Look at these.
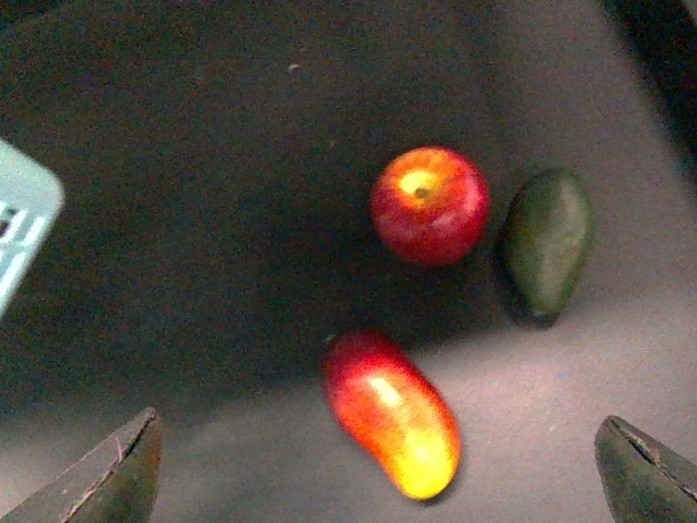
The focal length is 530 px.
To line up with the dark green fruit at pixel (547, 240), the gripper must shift right.
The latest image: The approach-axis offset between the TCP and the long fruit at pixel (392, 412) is 0.181 m.
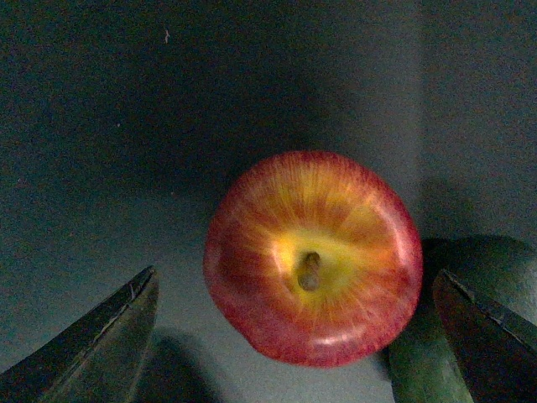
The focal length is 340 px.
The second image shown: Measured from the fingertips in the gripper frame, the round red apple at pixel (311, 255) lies 0.005 m right, 0.006 m up and 0.004 m forward.
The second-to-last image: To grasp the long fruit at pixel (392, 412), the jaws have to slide right.
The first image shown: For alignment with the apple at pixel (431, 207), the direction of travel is right.
